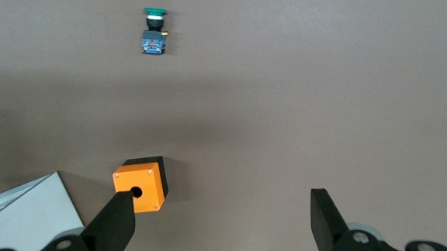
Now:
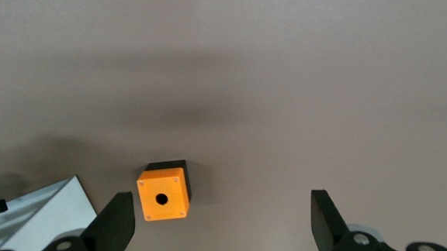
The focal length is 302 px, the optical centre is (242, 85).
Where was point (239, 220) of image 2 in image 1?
[214, 217]
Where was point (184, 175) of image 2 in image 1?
[159, 169]
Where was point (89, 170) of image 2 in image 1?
[69, 166]
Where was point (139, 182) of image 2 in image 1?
[115, 175]
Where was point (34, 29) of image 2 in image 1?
[21, 29]
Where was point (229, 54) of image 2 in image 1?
[202, 53]
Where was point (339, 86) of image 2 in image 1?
[308, 83]
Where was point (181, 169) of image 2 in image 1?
[156, 164]
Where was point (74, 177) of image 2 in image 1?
[54, 173]
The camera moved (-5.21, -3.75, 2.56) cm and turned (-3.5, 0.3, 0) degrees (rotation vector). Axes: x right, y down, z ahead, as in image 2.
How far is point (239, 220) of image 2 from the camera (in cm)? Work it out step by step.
In image 1: (214, 217)
Lens distortion: small
With the camera's turn undone = (214, 217) rotated by (3.5, -0.3, 0) degrees = (213, 196)
Parallax in x = 213 - 239 = -26 px
Pixels from centre = 213 - 242 = -29 px
Depth = (focal length · move right - pixels from centre · move ahead) / parallax = (302 · (-5.21) - (-29) · 2.56) / (-26) = (-1573.42 - (-74.24)) / (-26) = -1499.18 / (-26) = 57.7 cm
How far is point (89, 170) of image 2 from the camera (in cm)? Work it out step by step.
In image 1: (69, 166)
Lens distortion: small
With the camera's turn undone = (69, 166) rotated by (3.5, -0.3, 0) degrees = (69, 147)
Parallax in y = 147 - 170 = -23 px
Pixels from centre = 147 - 85 = 62 px
Depth = (focal length · move down - pixels from centre · move ahead) / parallax = (302 · (-3.75) - 62 · 2.56) / (-23) = (-1132.5 - 158.72) / (-23) = -1291.22 / (-23) = 56.1 cm
